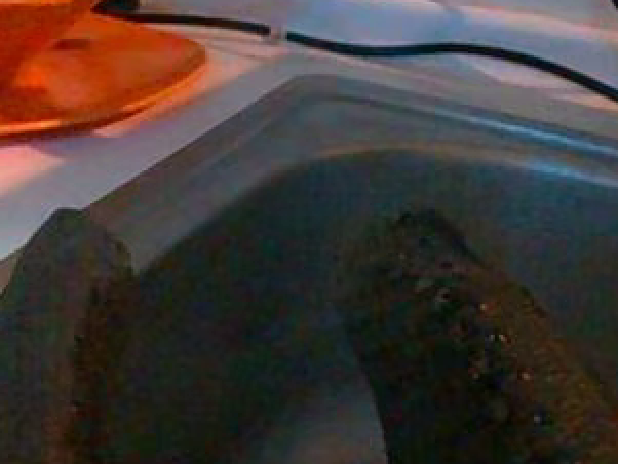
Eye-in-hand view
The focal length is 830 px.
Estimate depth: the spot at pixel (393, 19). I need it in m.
Roughly 0.460 metres from the viewpoint.
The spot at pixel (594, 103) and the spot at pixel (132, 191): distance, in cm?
roughly 24.8 centimetres
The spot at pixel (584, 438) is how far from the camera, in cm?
The camera is 6.8 centimetres from the spot at pixel (584, 438).
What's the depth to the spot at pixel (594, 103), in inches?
Close to 17.0 inches.
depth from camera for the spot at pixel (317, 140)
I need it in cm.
It's roughly 36.8 centimetres from the lens.
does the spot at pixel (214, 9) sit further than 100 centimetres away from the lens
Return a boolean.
false
